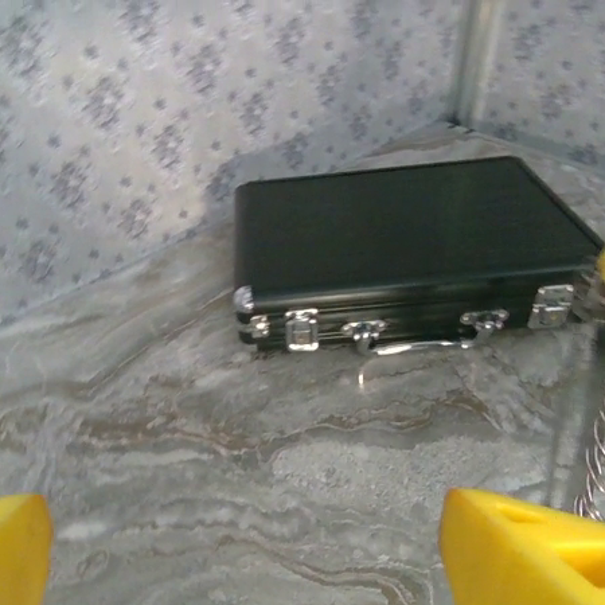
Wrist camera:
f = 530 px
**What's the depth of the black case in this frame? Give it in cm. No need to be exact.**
43 cm

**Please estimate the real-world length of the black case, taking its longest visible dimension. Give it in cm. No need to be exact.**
29 cm

